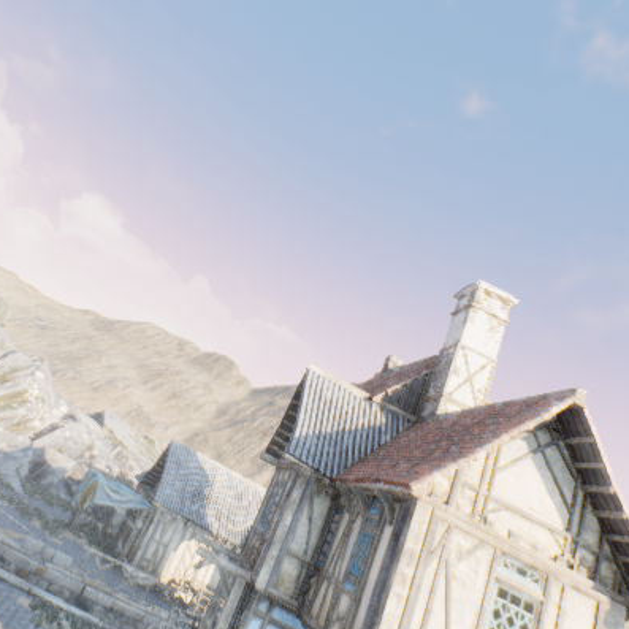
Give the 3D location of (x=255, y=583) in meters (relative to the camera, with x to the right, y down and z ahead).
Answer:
(-1.52, 6.49, 13.16)

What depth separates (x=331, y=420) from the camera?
51.1 feet

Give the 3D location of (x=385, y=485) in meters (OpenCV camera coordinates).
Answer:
(1.31, 3.26, 10.57)

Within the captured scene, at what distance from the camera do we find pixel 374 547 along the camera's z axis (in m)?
10.5

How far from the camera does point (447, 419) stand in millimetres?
14613

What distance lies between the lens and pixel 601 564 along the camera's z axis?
10607 millimetres

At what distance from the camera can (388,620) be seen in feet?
30.7

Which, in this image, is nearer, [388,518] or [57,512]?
[388,518]

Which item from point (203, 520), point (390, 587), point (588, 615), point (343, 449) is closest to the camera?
point (390, 587)

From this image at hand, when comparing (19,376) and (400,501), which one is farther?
(19,376)

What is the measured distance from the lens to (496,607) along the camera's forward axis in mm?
9836

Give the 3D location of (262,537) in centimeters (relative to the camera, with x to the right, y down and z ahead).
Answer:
(-153, 604, 1466)

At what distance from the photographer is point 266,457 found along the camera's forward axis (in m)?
18.1

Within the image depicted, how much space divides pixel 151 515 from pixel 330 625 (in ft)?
61.9

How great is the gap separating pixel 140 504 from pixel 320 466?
16.7 m

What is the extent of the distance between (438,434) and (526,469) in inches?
94.9

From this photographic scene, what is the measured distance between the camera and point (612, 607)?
10.3 m

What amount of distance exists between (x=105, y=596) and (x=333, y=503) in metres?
13.0

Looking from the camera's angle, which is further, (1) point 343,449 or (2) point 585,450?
(1) point 343,449

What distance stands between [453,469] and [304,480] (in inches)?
216

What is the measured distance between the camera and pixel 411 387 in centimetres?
1776

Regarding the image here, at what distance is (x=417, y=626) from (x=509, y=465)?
3.32 meters

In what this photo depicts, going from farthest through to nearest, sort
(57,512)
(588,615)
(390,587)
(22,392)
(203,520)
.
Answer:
(22,392)
(57,512)
(203,520)
(588,615)
(390,587)
